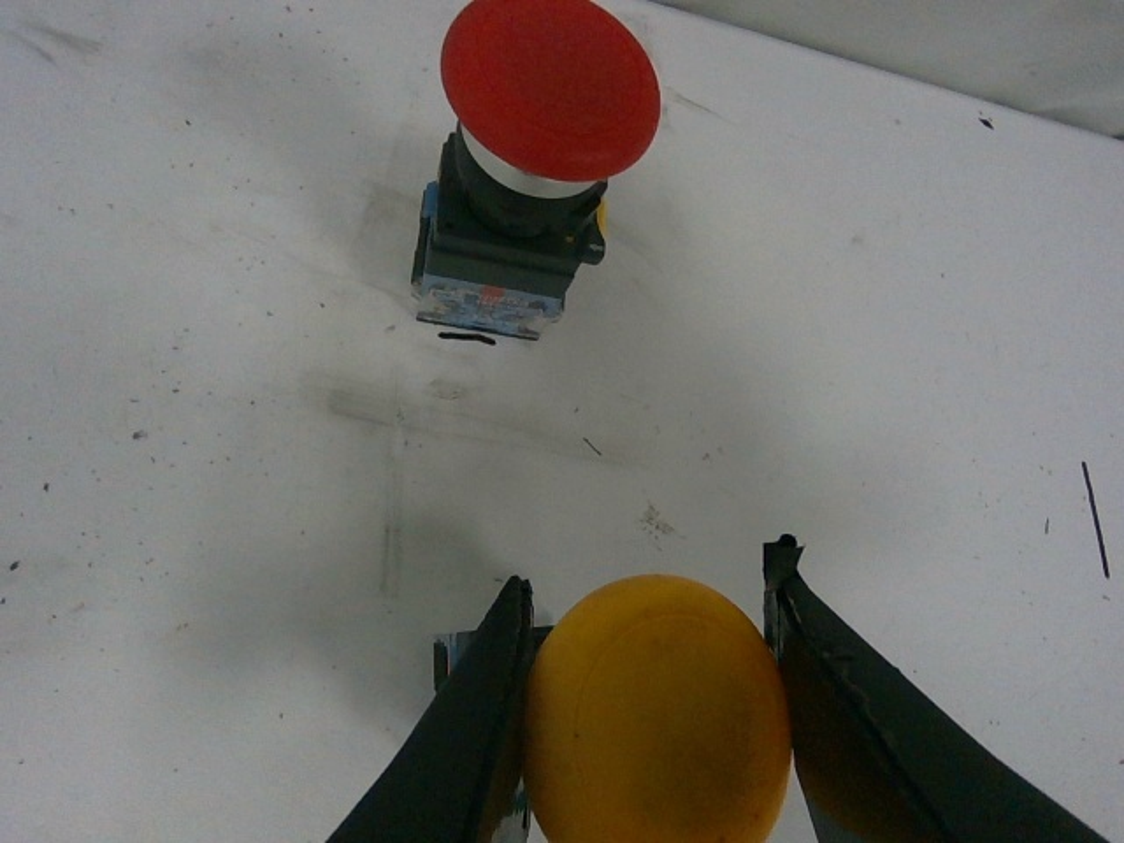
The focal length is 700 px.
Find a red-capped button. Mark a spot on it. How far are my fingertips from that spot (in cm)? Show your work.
Where the fingertips would meet: pixel (617, 587), depth ≈ 10.0 cm
Red-capped button: pixel (548, 79), depth ≈ 11.9 cm
Ahead = object depth − fingertip depth = 11.9 − 10.0 = 1.9 cm
Right of the fingertips ≈ -1.0 cm
Down from the fingertips ≈ -8.2 cm
Straight-line distance = √(ahead² + right² + down²) = √(1.9² + (-1.0)² + (-8.2)²) = 8.5 cm
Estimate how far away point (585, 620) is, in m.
0.085
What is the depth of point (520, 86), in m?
0.117
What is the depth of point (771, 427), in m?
0.201
